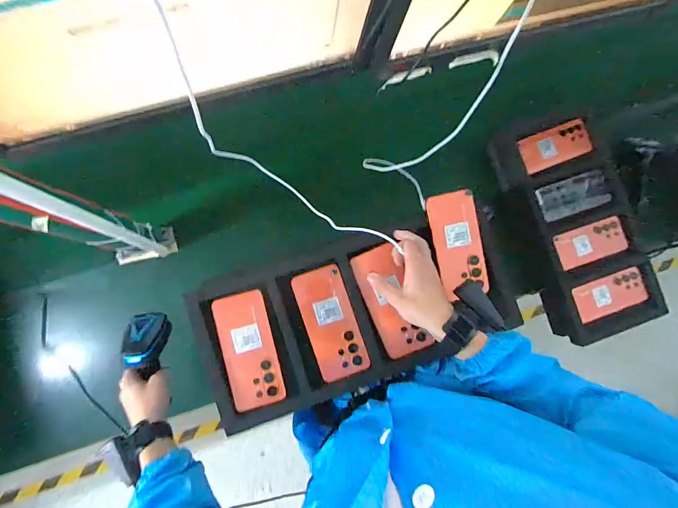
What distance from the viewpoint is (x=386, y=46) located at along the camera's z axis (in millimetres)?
346

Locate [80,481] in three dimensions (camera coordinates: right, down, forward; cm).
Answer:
(-107.2, 94.6, 147.1)

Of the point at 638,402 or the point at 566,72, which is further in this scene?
the point at 566,72

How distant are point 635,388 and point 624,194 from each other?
1.196 m

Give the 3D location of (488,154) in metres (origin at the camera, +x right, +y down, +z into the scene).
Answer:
(0.368, -0.245, 0.874)

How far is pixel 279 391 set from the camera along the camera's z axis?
0.531 meters

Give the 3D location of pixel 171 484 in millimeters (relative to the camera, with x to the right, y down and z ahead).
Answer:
(-208, 286, 440)

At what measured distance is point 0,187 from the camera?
1.252ft

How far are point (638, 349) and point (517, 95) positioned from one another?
1.377 meters

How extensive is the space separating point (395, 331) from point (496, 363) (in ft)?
0.572

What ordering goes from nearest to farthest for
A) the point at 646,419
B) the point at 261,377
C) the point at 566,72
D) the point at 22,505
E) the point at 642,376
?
1. the point at 646,419
2. the point at 261,377
3. the point at 566,72
4. the point at 22,505
5. the point at 642,376

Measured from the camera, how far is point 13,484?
1.339m

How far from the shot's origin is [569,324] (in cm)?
73.3

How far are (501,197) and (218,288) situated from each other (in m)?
0.688

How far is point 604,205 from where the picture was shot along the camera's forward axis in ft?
2.590

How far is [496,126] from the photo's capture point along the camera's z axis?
84.4 cm

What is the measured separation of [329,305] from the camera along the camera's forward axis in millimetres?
559

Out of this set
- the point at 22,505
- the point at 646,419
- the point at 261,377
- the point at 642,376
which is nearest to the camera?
the point at 646,419

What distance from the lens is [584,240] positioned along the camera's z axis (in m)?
0.765

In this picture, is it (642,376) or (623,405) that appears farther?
(642,376)

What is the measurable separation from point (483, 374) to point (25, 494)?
1832 mm

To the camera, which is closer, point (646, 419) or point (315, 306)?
point (646, 419)

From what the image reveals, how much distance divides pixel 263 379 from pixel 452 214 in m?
0.390
